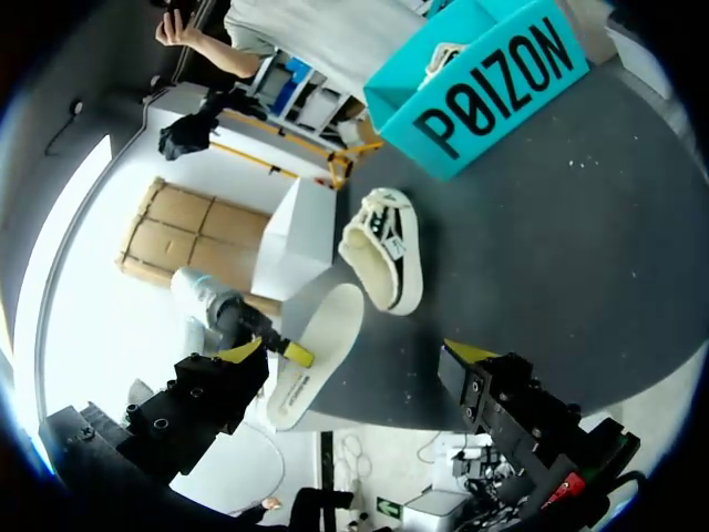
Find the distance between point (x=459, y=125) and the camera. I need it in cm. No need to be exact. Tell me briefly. Maybe 28 centimetres.
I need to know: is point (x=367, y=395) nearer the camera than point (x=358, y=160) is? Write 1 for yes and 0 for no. 1
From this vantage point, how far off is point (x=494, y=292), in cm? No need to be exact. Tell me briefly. I'd say 25 centimetres.
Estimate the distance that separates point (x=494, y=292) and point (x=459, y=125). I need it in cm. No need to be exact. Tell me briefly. ~24 centimetres
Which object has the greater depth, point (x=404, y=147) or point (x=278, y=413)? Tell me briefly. Point (x=404, y=147) is deeper.
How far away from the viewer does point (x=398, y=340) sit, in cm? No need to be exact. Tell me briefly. Looks like 37 centimetres.
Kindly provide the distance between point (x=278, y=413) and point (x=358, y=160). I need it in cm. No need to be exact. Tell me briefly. Straight line: 260 centimetres.
